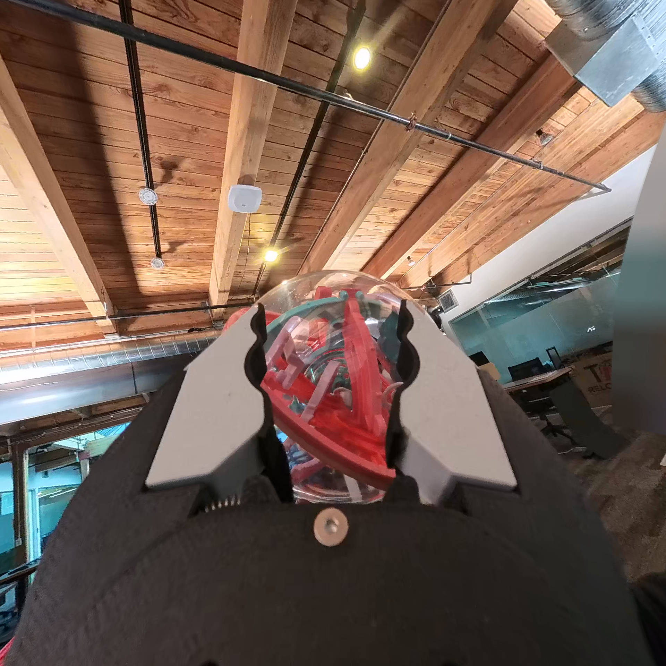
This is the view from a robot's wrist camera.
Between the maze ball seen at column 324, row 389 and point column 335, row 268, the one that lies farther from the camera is point column 335, row 268.
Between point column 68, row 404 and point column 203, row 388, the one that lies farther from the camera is point column 68, row 404.
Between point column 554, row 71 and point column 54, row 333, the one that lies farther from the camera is point column 54, row 333.
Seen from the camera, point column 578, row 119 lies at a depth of 10.5 feet.
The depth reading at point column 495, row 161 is 9.4 feet.
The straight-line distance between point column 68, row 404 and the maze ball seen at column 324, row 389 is 14.7 feet.
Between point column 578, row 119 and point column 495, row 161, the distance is 4.5 feet.
